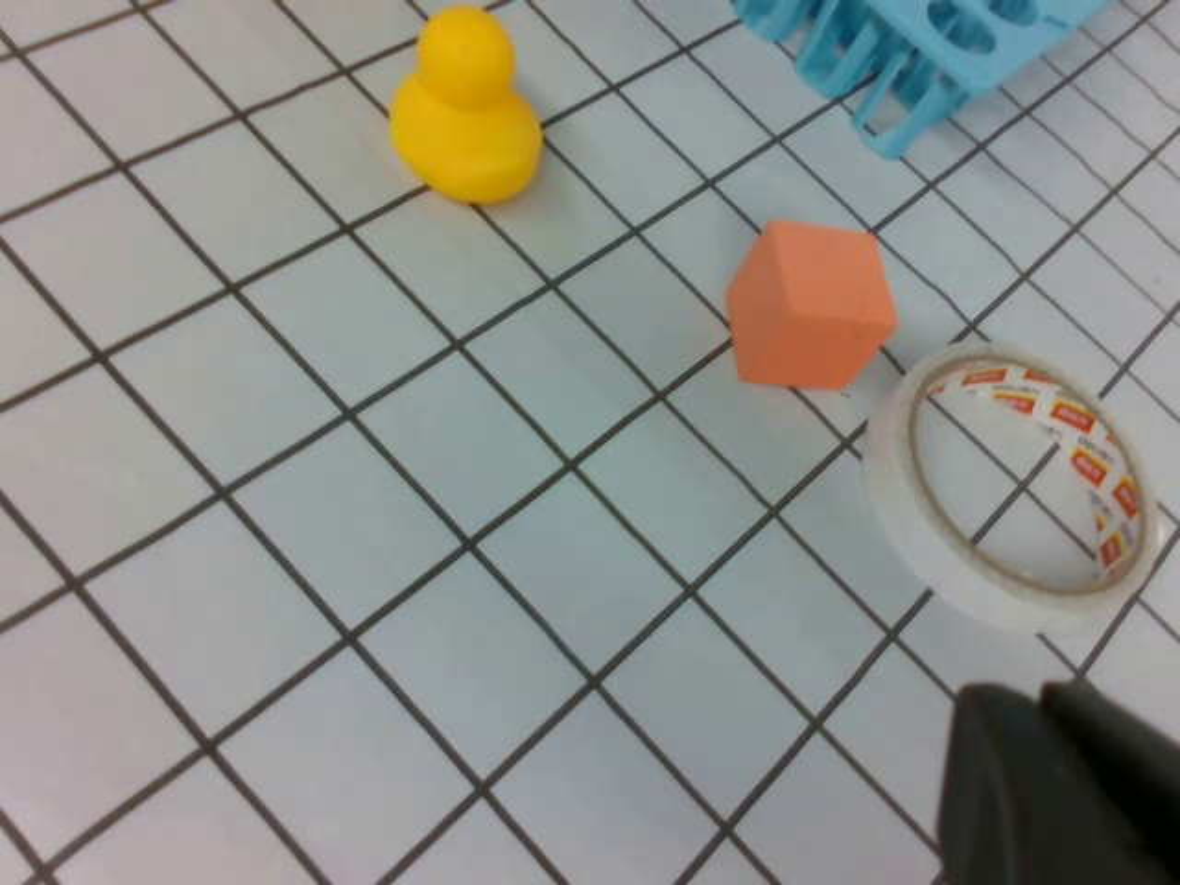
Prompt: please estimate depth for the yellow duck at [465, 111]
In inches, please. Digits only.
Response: 13

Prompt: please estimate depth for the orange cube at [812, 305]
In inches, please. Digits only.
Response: 13

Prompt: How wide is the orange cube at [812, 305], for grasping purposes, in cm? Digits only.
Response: 6

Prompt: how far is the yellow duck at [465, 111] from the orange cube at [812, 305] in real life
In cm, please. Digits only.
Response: 12

